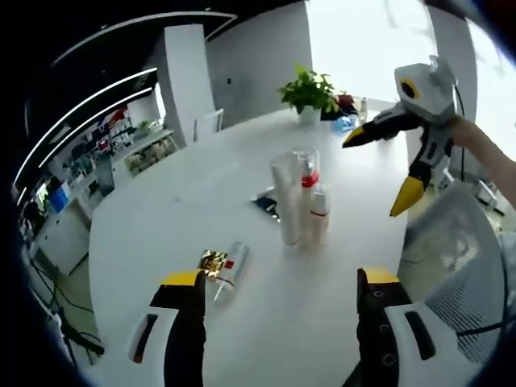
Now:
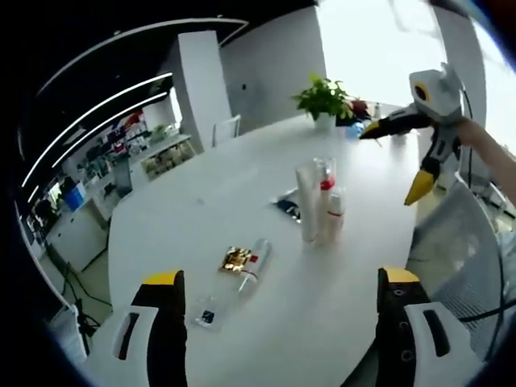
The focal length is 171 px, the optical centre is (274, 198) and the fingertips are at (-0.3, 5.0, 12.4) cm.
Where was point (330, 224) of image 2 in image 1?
[314, 225]
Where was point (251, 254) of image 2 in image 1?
[227, 259]
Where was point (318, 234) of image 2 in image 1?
[300, 236]
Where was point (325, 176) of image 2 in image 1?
[307, 171]
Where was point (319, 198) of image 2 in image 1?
[301, 196]
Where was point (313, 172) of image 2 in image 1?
[291, 166]
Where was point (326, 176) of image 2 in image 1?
[308, 170]
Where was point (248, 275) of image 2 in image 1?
[223, 283]
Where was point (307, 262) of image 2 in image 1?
[289, 267]
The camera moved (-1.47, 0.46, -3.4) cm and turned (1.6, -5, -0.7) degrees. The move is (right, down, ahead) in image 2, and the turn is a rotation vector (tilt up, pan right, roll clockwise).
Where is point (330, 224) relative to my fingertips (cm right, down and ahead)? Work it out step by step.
In image 1: (314, 225)
Lens distortion: small
Corrected for the turn = (314, 225) rotated by (-1.6, 5, 0.7) degrees = (330, 231)
Shift in y = 231 − 224 = 7 px, too small to triangulate
Depth by eye ≈ 30.4 cm
Right of the camera ≈ 10.5 cm
Down from the camera ≈ 4.9 cm
Offset = (right, down, depth) − fingertips = (10.5, 4.9, 30.4) − (-0.3, 5.0, 12.4) = (10.8, -0.1, 18.0) cm
Would the fingertips close on that exact spot? no
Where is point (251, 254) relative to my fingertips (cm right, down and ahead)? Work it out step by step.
In image 1: (227, 259)
Lens distortion: small
Corrected for the turn = (227, 259) rotated by (-1.6, 5, 0.7) degrees = (242, 263)
Shift in x = 242 − 251 = -9 px, too small to triangulate
Depth by eye ≈ 31.4 cm
Right of the camera ≈ -4.4 cm
Down from the camera ≈ 10.7 cm
Offset = (right, down, depth) − fingertips = (-4.4, 10.7, 31.4) − (-0.3, 5.0, 12.4) = (-4.1, 5.7, 19.0) cm
Would the fingertips close on that exact spot? no
